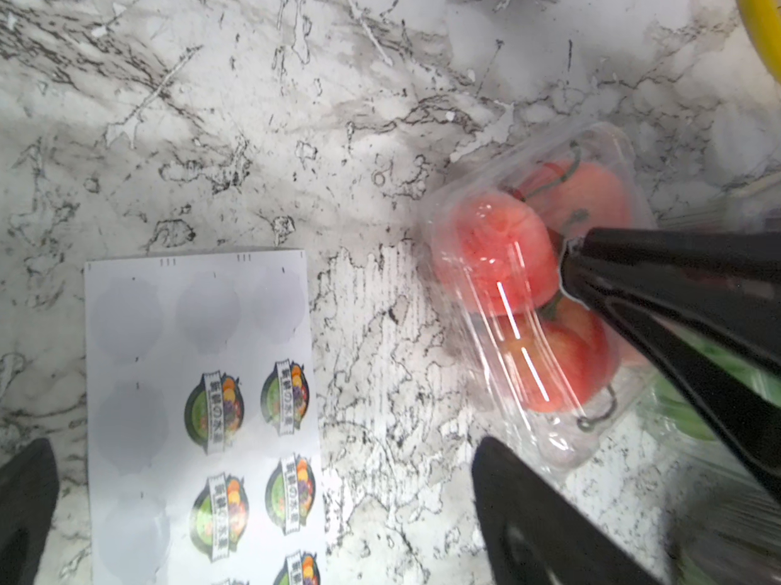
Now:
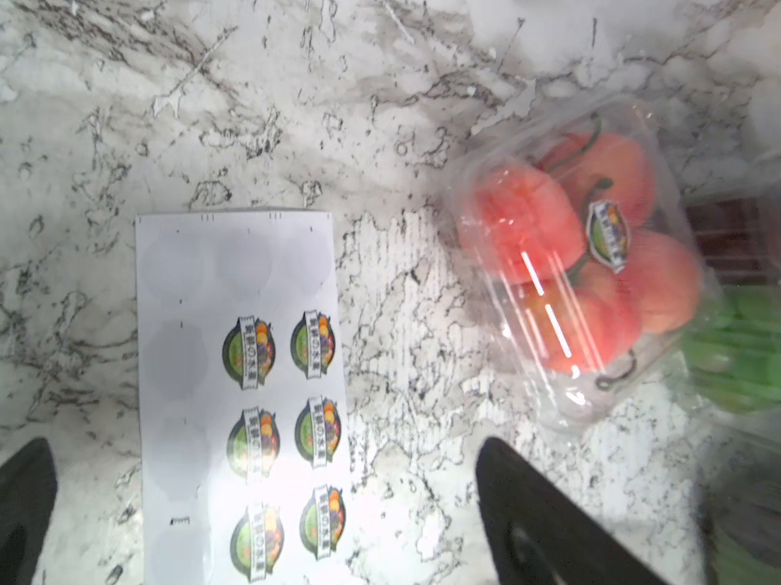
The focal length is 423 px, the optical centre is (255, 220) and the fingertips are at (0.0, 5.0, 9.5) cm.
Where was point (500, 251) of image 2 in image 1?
[479, 287]
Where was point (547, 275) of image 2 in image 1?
[526, 312]
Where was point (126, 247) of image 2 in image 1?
[74, 298]
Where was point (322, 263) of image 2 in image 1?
[295, 307]
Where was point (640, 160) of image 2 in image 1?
[617, 191]
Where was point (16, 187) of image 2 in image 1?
out of view
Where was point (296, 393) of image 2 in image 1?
[267, 453]
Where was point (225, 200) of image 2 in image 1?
[188, 240]
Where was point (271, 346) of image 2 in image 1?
[239, 403]
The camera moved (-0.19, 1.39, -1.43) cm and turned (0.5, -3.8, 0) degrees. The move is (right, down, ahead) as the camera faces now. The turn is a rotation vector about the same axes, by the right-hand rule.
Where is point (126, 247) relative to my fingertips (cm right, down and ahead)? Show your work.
In image 1: (74, 298)
Lens distortion: small
With the camera's turn undone = (74, 298) rotated by (-0.5, 3.8, 0) degrees = (106, 300)
Shift in y = 300 - 247 = 53 px
Pixels from centre = 300 - 220 = 80 px
Depth = (focal length * move down - pixels from centre * move ahead) / shift = (423 * 1.39 - 80 * (-1.43)) / 53 = (587.97 - (-114.4)) / 53 = 702.37 / 53 = 13.3 cm
Right of the camera = (x - centre x) * depth / focal length = (126 - 255) * 13.3 / 423 = -4.1 cm
Down from the camera = (y - centre y) * depth / focal length = (247 - 220) * 13.3 / 423 = 0.8 cm
From the fingertips = (right, down, depth) - fingertips = (-4.1, 0.8, 13.3) - (0.0, 5.0, 9.5) = (-4.1, -4.2, 3.8) cm
Between the fingers? no
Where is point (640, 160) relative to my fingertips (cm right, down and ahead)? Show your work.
In image 1: (617, 191)
Lens distortion: small
With the camera's turn undone = (617, 191) rotated by (-0.5, 3.8, 0) degrees = (668, 193)
Shift in y = 193 - 160 = 33 px
Pixels from centre = 193 - 220 = -27 px
Depth = (focal length * move down - pixels from centre * move ahead) / shift = (423 * 1.39 - (-27) * (-1.43)) / 33 = (587.97 - 38.61) / 33 = 549.36 / 33 = 16.6 cm
Right of the camera ~ 15.1 cm
Down from the camera ~ -2.2 cm
From the fingertips = (right, down, depth) - fingertips = (15.1, -2.2, 16.6) - (0.0, 5.0, 9.5) = (15.1, -7.2, 7.1) cm
Between the fingers? no
